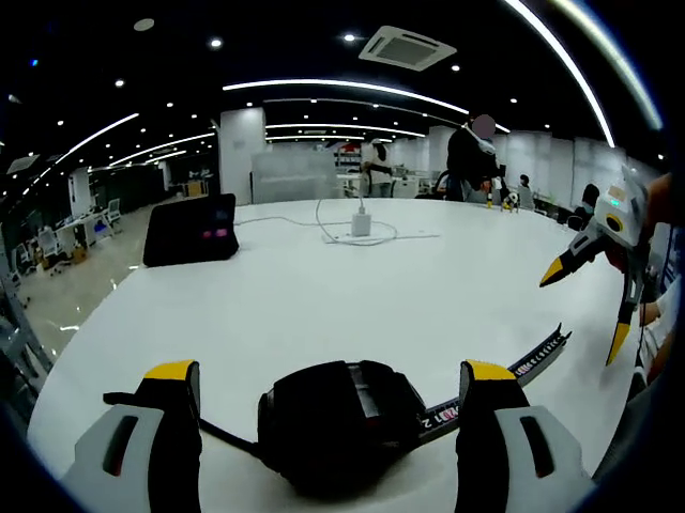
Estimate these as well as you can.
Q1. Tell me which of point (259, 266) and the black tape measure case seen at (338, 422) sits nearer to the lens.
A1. the black tape measure case seen at (338, 422)

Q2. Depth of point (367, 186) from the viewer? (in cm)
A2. 286.2 cm

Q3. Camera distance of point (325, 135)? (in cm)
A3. 481.5 cm

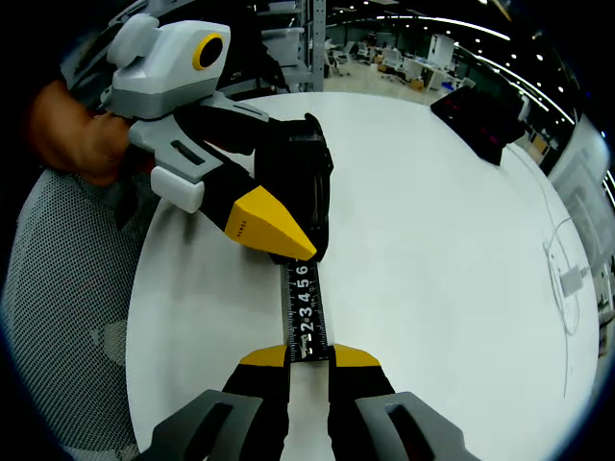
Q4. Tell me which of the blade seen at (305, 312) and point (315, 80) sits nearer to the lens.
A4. the blade seen at (305, 312)

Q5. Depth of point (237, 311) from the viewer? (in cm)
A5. 13.6 cm

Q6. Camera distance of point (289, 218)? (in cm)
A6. 10.7 cm

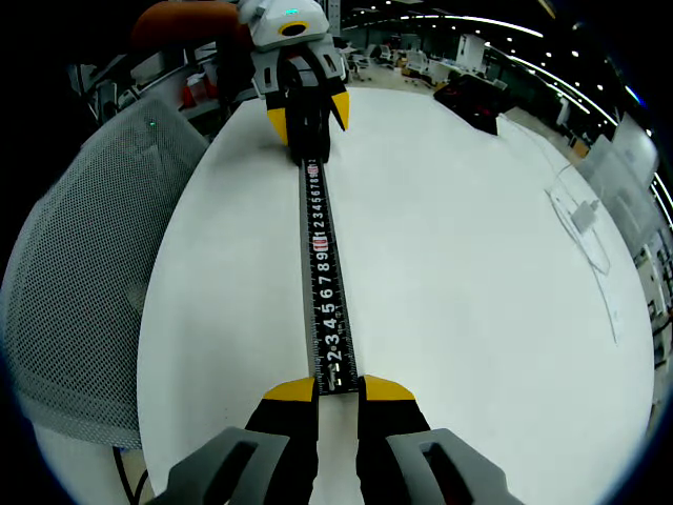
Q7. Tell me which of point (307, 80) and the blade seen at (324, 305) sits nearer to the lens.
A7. the blade seen at (324, 305)

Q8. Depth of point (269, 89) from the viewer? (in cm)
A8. 19.2 cm

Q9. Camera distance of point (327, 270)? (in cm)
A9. 15.8 cm

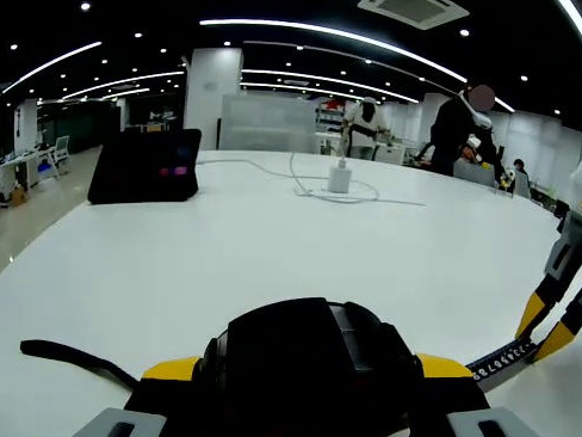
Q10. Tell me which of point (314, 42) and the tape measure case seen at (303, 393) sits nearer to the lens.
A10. the tape measure case seen at (303, 393)

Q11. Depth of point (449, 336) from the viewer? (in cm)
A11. 16.9 cm

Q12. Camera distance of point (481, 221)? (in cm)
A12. 49.6 cm

